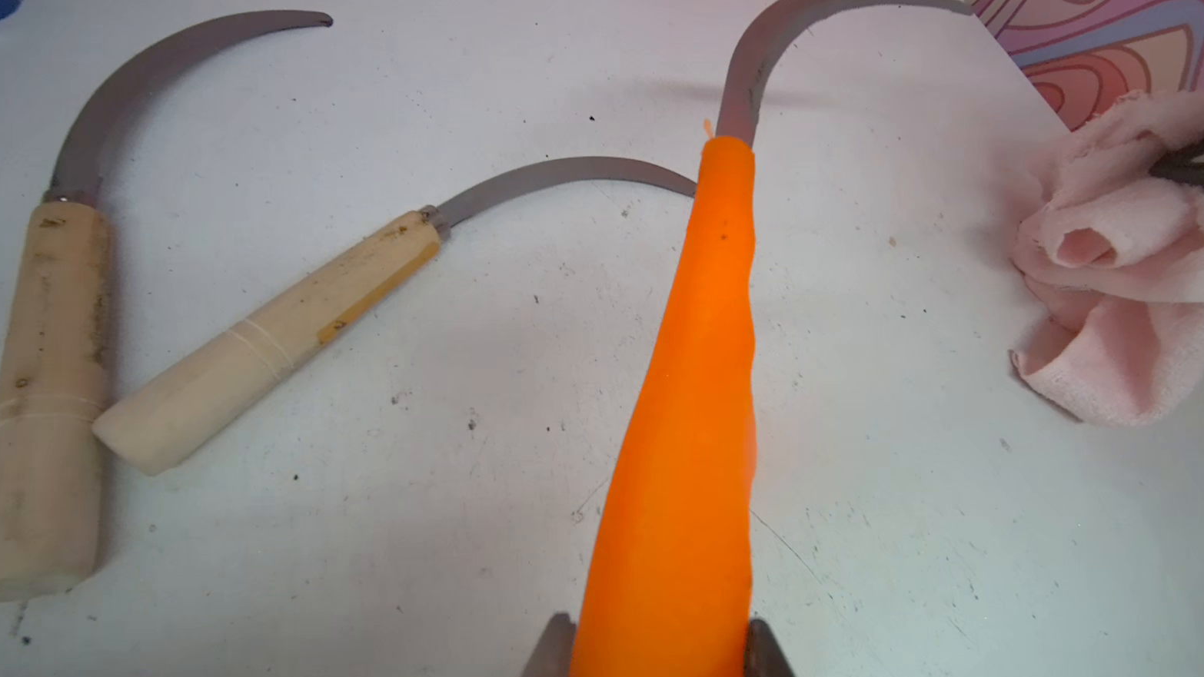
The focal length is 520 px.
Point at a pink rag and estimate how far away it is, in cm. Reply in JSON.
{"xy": [1139, 255], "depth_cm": 28.2}
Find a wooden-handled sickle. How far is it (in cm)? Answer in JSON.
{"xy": [37, 521], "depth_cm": 14.1}
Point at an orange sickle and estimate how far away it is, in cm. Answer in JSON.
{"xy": [693, 591], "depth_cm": 8.1}
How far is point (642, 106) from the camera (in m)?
0.336
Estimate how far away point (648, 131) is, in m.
0.326
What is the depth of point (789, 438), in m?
0.253
